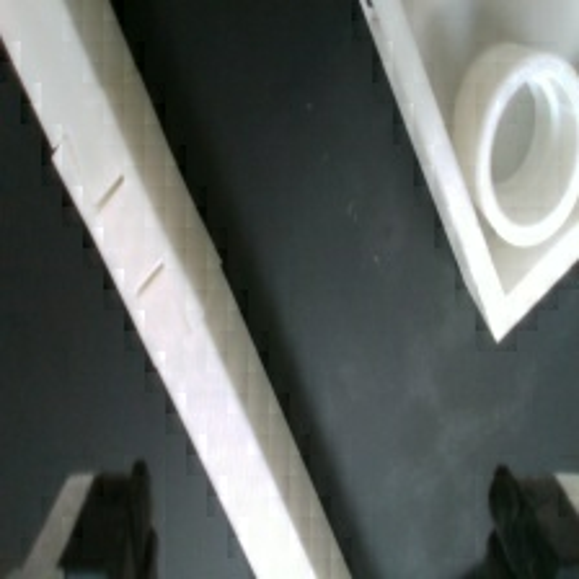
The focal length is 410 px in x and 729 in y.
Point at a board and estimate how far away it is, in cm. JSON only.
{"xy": [195, 316], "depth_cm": 13.8}
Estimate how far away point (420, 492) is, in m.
0.182
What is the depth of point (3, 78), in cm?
15.2
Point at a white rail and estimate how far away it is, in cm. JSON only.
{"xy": [161, 298], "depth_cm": 13.6}
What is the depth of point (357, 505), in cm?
18.4
